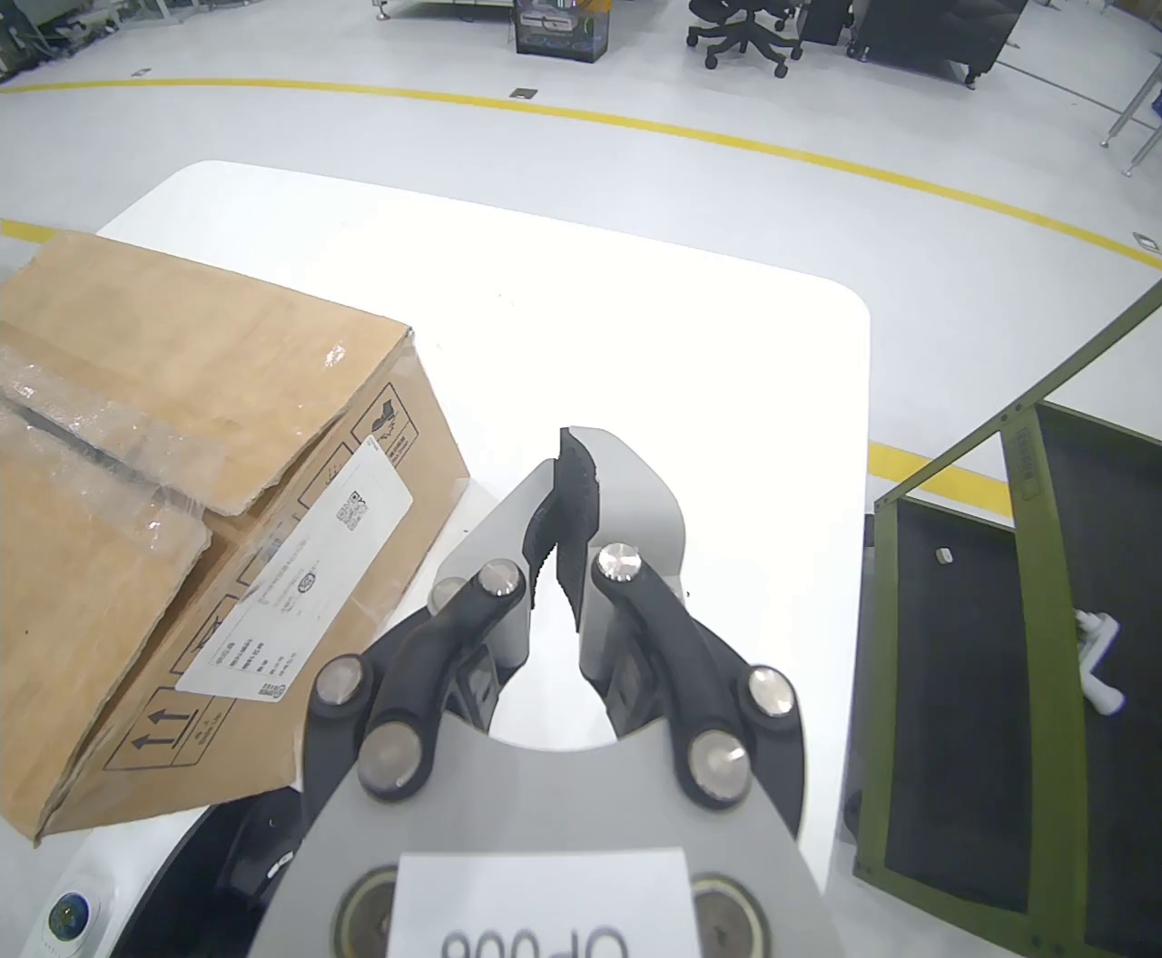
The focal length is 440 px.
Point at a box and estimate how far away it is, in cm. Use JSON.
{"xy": [187, 417], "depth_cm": 19.4}
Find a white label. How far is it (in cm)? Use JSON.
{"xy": [260, 647], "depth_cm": 19.3}
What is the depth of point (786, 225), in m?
1.503
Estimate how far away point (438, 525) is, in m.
0.331
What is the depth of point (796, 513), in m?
0.336
